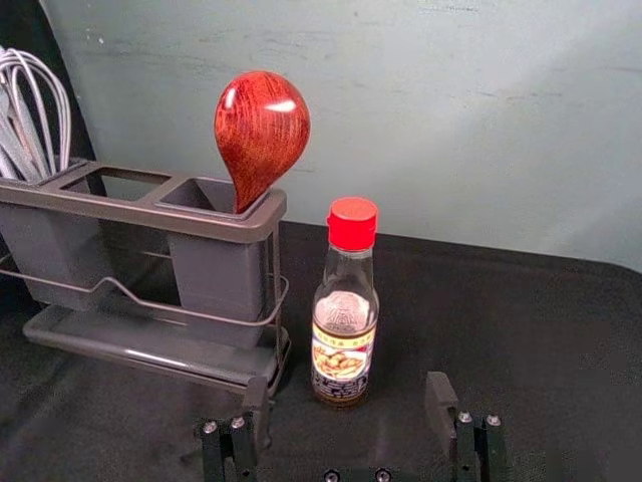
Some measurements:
Give the depth of the bottle located at (343,342) relative to the camera. A rough figure will do.
27 centimeters
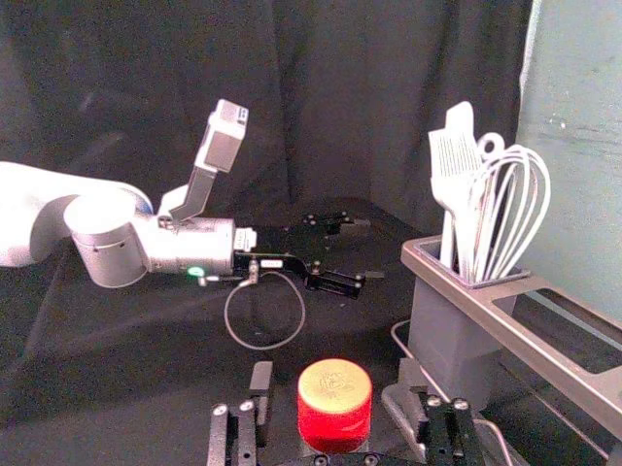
Give the depth of the red cap located at (335,406) relative to the camera. A rough figure will do.
14 centimeters
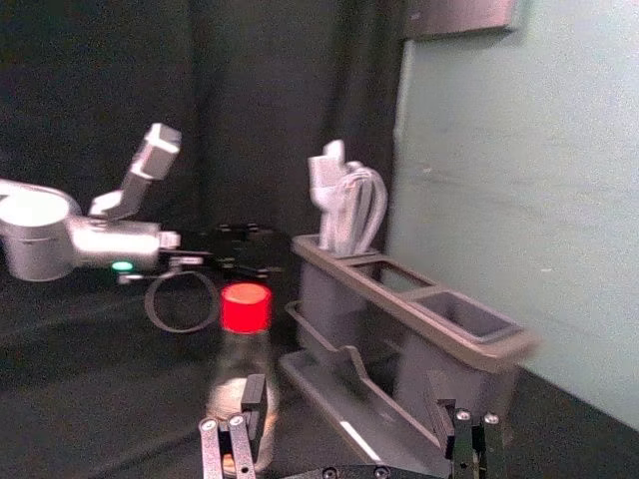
Give the depth of the bottle located at (246,345) relative to the camera. A rough figure will do.
25 centimeters
